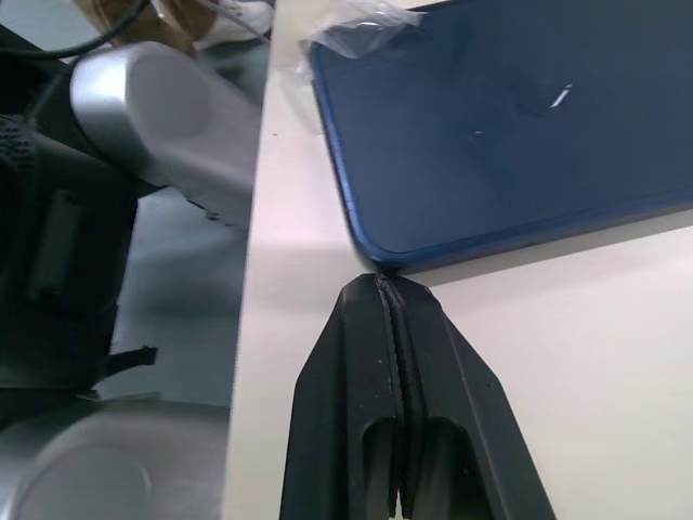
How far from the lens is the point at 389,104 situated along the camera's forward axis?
0.112 metres

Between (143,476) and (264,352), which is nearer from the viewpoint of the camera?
(264,352)

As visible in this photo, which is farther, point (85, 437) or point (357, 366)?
point (85, 437)

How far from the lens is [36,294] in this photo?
0.713 feet

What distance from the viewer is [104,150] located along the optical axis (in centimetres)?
28.3

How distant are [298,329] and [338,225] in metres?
0.029

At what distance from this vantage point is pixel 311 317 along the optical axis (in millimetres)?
102

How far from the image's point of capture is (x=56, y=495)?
0.191 m

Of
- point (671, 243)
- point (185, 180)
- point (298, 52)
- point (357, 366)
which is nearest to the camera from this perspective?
point (357, 366)

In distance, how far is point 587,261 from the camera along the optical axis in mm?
98

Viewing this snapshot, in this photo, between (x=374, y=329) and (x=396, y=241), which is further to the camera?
(x=396, y=241)

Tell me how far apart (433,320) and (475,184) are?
0.043m

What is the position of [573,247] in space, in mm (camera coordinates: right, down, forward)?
(54, -3, 99)

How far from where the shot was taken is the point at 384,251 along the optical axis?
9.7cm

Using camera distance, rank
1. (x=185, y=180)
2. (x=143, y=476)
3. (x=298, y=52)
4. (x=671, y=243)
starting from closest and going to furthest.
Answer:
(x=671, y=243) < (x=298, y=52) < (x=143, y=476) < (x=185, y=180)

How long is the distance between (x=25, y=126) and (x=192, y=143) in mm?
95

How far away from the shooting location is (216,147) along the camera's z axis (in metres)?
0.312

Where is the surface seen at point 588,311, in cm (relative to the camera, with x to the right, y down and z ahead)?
(5.5, 1.1, 9.4)

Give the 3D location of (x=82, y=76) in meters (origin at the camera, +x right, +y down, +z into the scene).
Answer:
(-0.163, -0.116, 0.267)

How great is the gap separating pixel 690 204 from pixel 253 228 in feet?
0.335

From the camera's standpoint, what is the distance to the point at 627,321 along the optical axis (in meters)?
0.092

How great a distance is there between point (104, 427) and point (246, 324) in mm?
170

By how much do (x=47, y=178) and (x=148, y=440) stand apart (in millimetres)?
150
